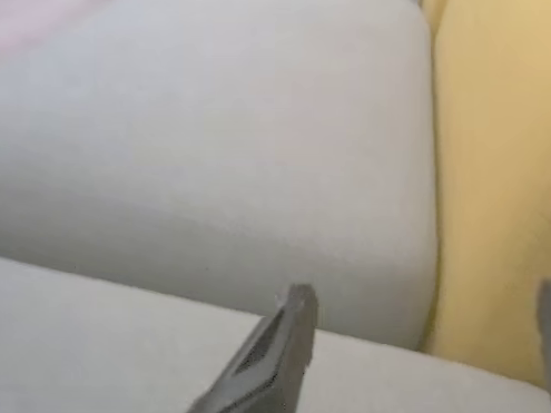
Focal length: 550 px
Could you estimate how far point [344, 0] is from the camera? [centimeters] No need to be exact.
The camera is separated from point [344, 0] by 122 cm.
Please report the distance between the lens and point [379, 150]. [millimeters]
Point [379, 150] sits 737 mm from the camera.
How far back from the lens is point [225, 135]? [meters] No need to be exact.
From the viewpoint of this photo, point [225, 135] is 0.68 m away.
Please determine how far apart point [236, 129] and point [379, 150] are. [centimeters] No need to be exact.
A string stretched from point [236, 129] to point [379, 150] would measure 19 cm.
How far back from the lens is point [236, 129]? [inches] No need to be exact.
Relative to the camera, point [236, 129] sits at a depth of 27 in.
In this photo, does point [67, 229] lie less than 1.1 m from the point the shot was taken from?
yep
